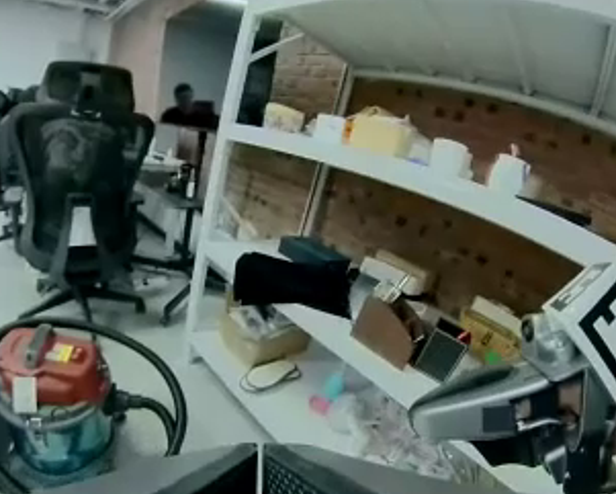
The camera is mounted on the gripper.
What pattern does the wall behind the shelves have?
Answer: Brown brick with darker patches
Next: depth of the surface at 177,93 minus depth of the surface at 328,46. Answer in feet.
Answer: 1.7 feet.
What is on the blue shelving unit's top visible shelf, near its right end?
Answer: The shelving is white; white containers are there.
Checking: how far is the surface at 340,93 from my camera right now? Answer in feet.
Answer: 4.7 feet.
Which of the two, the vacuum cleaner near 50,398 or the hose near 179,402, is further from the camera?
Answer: The hose.
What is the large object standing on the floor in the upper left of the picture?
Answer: It is a black office chair with a headrest.
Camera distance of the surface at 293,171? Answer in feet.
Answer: 5.7 feet.
